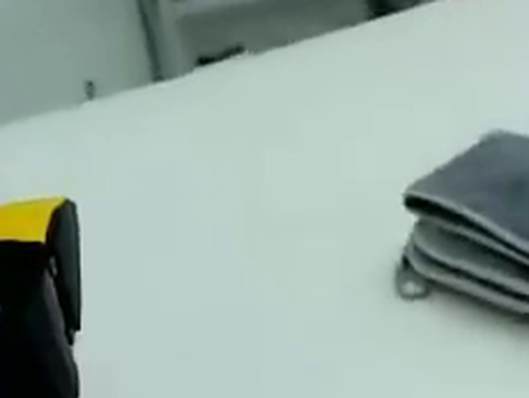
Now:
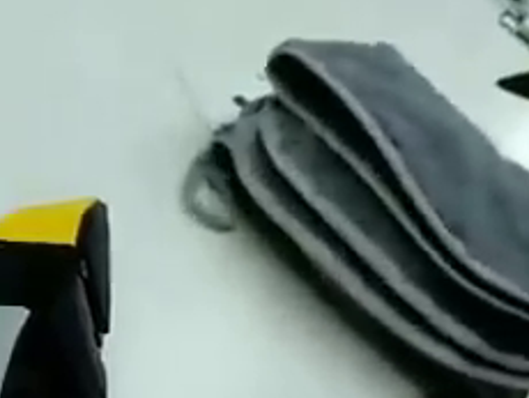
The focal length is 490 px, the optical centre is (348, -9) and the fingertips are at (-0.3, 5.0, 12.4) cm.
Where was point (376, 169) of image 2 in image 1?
[475, 229]
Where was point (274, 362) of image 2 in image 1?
[462, 353]
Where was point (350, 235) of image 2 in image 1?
[477, 271]
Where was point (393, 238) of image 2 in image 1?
[501, 261]
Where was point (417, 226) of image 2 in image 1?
[510, 249]
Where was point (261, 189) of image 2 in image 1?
[427, 269]
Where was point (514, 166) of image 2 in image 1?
out of view
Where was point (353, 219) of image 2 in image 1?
[476, 262]
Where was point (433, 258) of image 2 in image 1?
[526, 263]
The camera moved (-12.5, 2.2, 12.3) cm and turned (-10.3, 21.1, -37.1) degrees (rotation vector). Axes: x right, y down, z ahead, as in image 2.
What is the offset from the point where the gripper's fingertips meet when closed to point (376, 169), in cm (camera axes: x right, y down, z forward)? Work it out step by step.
Same point in image 1: (475, 229)
Lens distortion: large, but it mostly cancels out here
With the camera's turn undone = (475, 229) rotated by (10.3, -21.1, 37.1) degrees = (166, 108)
Shift in x = 166 - 376 = -210 px
Pixels from centre = 166 - 348 = -182 px
Depth = (focal length * move right - pixels from centre * move ahead) / shift = (490 * (-12.5) - (-182) * 12.3) / (-210) = (-6125 - (-2238.6)) / (-210) = -3886.4 / (-210) = 18.5 cm
Right of the camera: about 1.1 cm
Down from the camera: about 7.1 cm
From the fingertips = (right, down, depth) - fingertips = (1.1, 7.1, 18.5) - (-0.3, 5.0, 12.4) = (1.4, 2.1, 6.1) cm
Between the fingers? no
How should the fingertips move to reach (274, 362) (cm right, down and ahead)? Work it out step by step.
Same point in image 1: (462, 353)
Lens distortion: too large to triangulate
Depth: about 12.9 cm
Right of the camera: about -2.5 cm
Down from the camera: about 12.6 cm
From the fingertips = (right, down, depth) - fingertips = (-2.5, 12.6, 12.9) - (-0.3, 5.0, 12.4) = (-2.2, 7.6, 0.5) cm
Between the fingers? no
